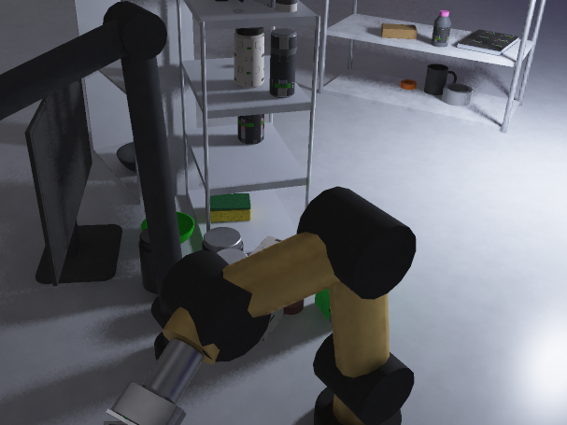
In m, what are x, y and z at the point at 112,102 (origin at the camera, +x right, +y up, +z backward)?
(-0.503, 0.324, -1.902)

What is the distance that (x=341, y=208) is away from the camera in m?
0.85

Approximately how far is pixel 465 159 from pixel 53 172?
1.25 m

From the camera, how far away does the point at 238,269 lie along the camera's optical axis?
2.881 ft

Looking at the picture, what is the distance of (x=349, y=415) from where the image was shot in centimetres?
103.5

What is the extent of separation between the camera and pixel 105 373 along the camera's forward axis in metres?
1.18

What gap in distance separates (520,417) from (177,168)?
1.01 meters

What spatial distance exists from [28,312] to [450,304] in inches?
34.33

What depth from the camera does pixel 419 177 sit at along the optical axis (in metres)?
1.87

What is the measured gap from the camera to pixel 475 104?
2.33 metres

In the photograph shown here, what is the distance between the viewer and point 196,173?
1742 millimetres

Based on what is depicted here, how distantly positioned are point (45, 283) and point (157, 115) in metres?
0.63

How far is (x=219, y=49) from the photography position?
2844 millimetres

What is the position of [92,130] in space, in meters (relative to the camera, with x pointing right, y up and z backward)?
(-0.564, 0.242, -1.907)

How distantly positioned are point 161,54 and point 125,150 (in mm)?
417

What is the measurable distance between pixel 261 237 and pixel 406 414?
575 mm

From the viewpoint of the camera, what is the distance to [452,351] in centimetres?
126.0

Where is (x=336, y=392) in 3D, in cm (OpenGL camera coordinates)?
(8.3, -28.1, -102.0)
